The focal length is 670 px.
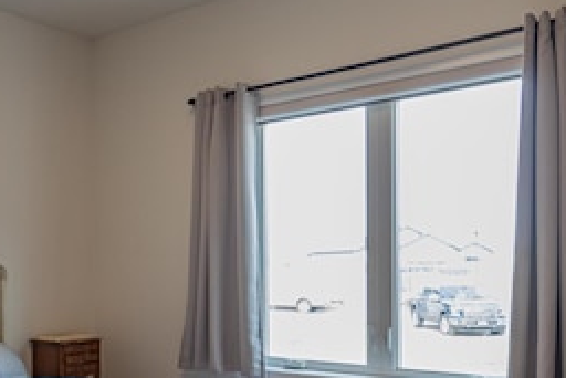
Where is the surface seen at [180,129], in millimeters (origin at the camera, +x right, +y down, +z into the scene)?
(-661, -365, 4270)

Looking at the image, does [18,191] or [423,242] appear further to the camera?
[18,191]

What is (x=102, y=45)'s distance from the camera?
475cm

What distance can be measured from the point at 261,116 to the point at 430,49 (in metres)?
0.98

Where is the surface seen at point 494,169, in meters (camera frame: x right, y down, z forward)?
(0.95, -0.07, 3.34)

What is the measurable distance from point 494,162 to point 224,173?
4.61 ft

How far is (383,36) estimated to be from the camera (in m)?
3.61

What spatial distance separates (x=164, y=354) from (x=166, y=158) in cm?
126

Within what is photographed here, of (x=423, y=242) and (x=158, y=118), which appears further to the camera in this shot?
(x=158, y=118)

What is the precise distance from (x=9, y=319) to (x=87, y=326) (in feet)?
2.10

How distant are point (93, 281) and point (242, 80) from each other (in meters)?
1.75

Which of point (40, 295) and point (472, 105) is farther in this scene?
point (40, 295)

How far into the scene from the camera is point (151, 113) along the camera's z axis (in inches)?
174

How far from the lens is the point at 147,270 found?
14.2 feet

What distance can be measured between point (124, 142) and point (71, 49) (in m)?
0.75

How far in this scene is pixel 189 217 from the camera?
4.17 m

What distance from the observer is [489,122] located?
11.1 feet

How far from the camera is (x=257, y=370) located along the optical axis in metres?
3.69

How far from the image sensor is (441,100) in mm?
3524

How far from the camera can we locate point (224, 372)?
379 cm

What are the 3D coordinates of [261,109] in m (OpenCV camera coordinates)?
(-0.14, -0.44, 3.96)
